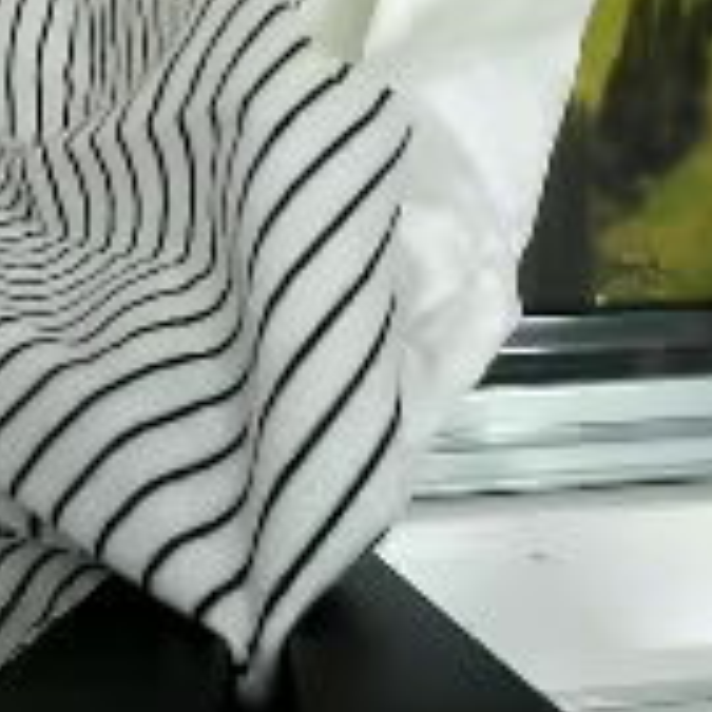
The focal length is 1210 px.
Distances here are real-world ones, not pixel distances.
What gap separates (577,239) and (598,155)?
3.0cm

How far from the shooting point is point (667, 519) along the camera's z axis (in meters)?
0.460

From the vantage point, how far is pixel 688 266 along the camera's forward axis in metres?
0.443

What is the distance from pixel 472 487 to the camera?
17.51 inches

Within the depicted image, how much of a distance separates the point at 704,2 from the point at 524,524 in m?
0.189

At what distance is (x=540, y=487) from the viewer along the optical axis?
0.450 metres

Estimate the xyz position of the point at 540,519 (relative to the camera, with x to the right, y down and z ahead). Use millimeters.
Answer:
(67, 60, 451)

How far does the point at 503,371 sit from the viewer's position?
1.442 ft

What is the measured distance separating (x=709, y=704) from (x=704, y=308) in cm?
15.0

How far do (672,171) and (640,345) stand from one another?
0.206 feet

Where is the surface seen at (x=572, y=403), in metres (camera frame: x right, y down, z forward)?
(0.078, 0.017, 0.446)

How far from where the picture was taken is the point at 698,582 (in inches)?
18.44

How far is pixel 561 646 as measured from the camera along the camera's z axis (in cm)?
46.5

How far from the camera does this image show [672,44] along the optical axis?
1.354ft

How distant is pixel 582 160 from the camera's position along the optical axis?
421 millimetres

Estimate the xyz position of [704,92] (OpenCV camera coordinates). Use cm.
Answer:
(11.6, -8.9, 42.2)

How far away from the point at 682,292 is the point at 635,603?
0.118 m
